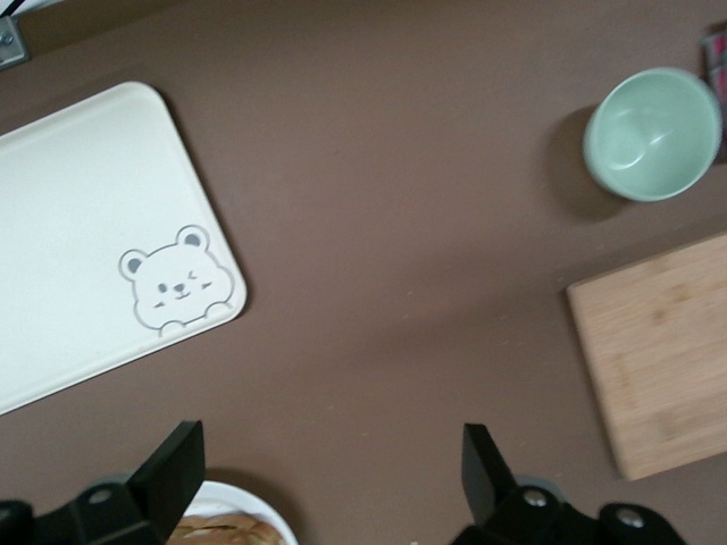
sensor-to-pixel <410, 359> distance ... 49.4 cm
pixel <506, 81> to pixel <152, 485> depth separation ... 34.6 cm
viewer distance to pixel <42, 345> ... 48.7 cm
